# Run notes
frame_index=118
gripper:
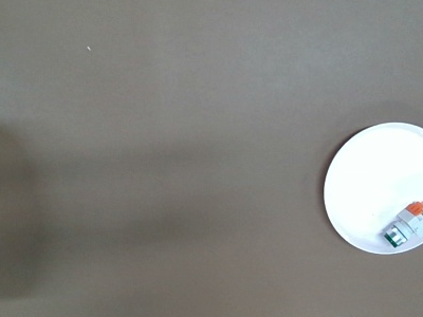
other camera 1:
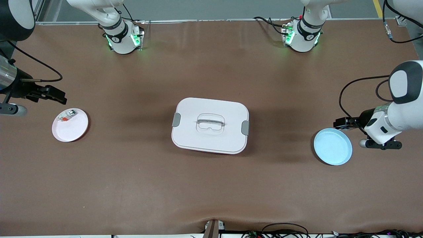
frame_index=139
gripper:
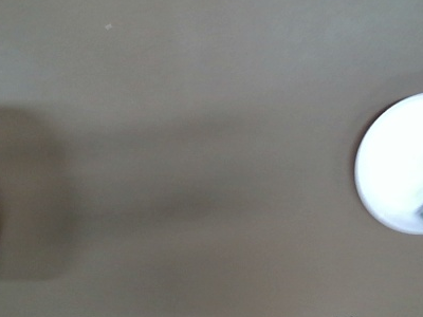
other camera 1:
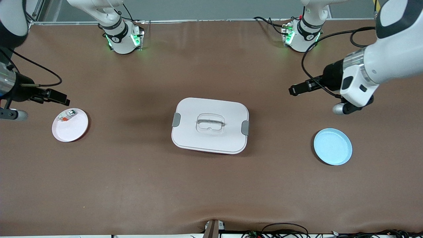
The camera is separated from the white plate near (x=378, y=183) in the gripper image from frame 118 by 55.2 centimeters.
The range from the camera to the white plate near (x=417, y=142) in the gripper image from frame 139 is 51.1 centimeters.
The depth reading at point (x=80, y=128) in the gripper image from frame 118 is 56.5 centimeters.
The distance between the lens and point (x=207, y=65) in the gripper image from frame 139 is 52.8 centimeters.
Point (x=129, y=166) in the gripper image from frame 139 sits 56.9 centimeters from the camera.
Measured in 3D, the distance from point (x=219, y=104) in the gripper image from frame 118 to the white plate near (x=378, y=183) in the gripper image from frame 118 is 24.5 centimeters.
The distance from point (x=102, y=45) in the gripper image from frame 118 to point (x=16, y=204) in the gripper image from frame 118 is 25.0 centimeters.
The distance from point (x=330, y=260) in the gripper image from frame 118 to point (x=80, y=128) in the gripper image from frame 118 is 39.4 centimeters.
